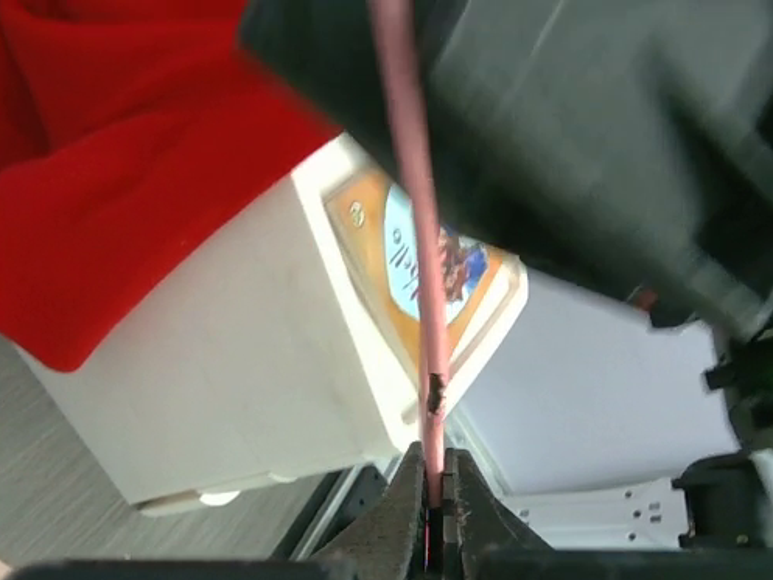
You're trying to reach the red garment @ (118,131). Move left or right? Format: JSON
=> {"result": "left"}
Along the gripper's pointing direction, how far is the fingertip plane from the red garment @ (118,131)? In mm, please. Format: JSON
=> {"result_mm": 207}
